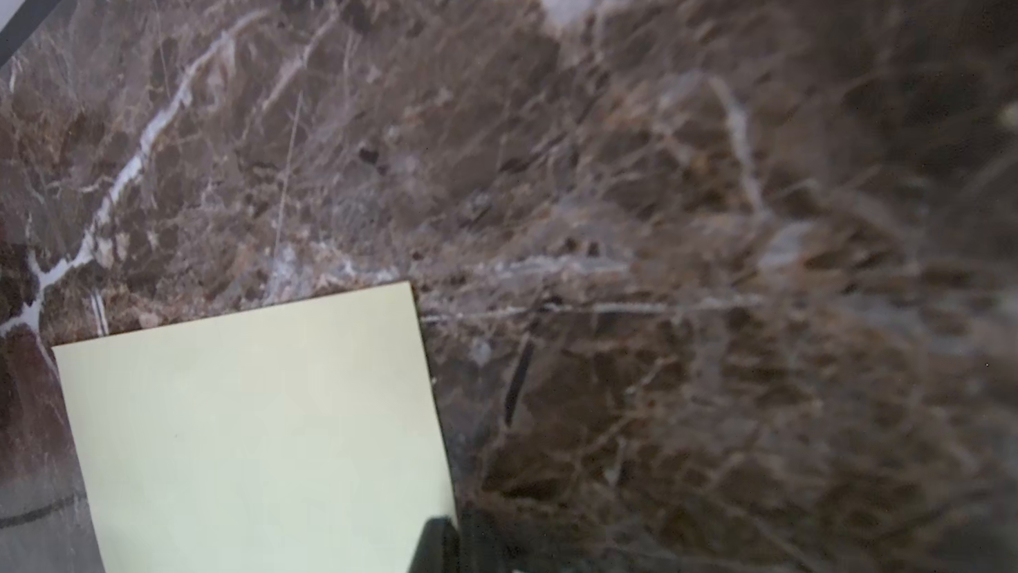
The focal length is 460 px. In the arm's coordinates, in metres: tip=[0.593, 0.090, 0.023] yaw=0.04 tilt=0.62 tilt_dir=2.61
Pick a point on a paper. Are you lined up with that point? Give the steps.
Paper: at (256, 424)
Going straight down, the gripper lands at: (462, 538)
Gap right in the picture ≈ -0.070 m
Gap up in the picture ≈ 0.005 m
Picture right, in the arm's axes = (cos(yaw), sin(yaw)) = (cos(0.04), sin(0.04)) = (0.999, 0.040)
Picture up, in the arm's axes = (-sin(yaw), cos(yaw)) = (-0.040, 0.999)
Move = gap right * picture right + gap up * picture up = -0.070 * (0.999, 0.040) + 0.005 * (-0.040, 0.999) = (-0.070, 0.002) m
Target = tip + move = (0.593, 0.090) + (-0.070, 0.002) = (0.523, 0.092) m
Length of the move = sqrt((-0.070)^2 + 0.002^2) = 0.070 m
Lined up (within 0.02 m)? 0.070 >= 0.02, so no
